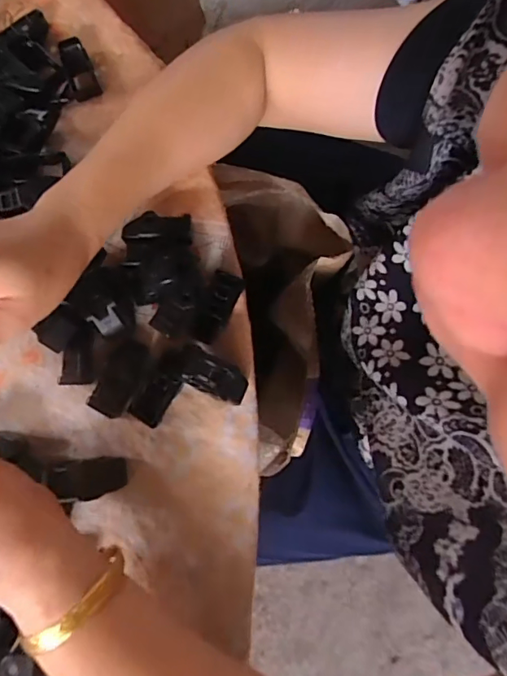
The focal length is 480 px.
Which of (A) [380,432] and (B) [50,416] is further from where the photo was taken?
(A) [380,432]

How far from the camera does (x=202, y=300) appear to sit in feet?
1.057

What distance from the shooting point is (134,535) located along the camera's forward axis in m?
0.330

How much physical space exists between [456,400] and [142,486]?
0.201 metres

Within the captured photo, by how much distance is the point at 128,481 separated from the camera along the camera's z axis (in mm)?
330

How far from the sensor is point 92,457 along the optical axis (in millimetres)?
330

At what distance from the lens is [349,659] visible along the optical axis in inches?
41.70

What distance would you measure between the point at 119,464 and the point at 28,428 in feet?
0.218

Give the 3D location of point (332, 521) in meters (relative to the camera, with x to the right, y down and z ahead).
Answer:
(0.074, 0.172, 0.556)

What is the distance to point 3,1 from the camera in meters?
0.338

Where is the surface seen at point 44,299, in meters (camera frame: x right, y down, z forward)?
(-0.109, -0.021, 0.241)

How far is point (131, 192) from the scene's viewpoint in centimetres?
27.6

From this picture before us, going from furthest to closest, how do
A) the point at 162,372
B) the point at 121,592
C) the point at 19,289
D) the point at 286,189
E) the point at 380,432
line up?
the point at 286,189 > the point at 380,432 > the point at 162,372 > the point at 121,592 > the point at 19,289

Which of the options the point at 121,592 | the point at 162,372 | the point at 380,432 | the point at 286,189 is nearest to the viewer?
the point at 121,592

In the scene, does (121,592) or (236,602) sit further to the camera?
(236,602)

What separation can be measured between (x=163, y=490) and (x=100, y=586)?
2.96 inches

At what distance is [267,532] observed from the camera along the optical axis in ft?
1.907

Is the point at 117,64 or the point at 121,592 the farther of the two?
the point at 117,64

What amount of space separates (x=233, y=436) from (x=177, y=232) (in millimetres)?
141

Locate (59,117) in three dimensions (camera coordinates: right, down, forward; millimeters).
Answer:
(-156, -176, 339)

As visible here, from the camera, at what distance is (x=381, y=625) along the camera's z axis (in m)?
1.071

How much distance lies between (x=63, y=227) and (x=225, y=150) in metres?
0.147

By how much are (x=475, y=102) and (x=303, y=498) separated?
43.7 cm
